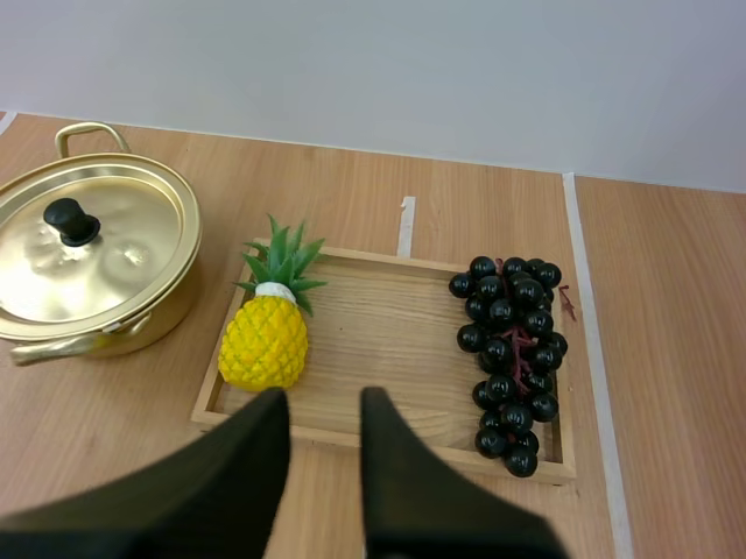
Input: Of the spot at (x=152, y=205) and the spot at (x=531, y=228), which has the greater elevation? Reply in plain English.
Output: It's the spot at (x=152, y=205).
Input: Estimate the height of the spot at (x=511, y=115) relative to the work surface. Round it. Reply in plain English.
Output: It's 6 centimeters up.
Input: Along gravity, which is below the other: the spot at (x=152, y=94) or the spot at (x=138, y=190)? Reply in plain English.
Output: The spot at (x=152, y=94) is lower.
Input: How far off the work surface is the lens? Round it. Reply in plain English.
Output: It's 34 centimeters up.
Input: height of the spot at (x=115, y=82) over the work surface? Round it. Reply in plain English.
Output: Its height is 5 centimeters.
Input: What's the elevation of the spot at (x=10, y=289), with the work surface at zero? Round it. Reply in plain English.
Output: Its height is 7 centimeters.
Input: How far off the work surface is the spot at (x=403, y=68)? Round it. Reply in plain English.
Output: Its height is 10 centimeters.
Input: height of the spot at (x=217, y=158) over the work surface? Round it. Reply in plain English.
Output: Its height is 0 centimeters.
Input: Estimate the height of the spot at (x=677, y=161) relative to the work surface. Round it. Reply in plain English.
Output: Its height is 3 centimeters.
